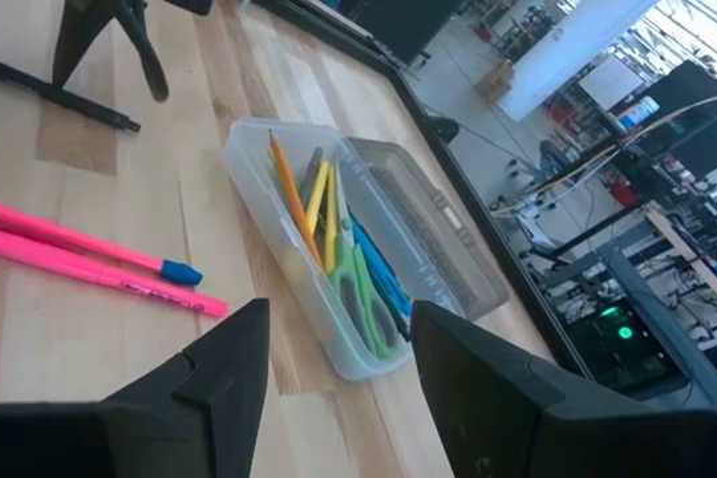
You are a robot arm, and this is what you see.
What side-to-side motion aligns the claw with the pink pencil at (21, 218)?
152 millimeters left.
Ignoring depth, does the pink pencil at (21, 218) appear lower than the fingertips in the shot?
No.
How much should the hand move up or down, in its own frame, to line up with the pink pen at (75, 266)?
31 millimeters down.
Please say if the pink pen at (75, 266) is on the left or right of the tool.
Left.
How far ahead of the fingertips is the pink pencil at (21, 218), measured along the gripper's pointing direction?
111 millimeters.
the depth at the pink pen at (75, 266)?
216 millimeters.
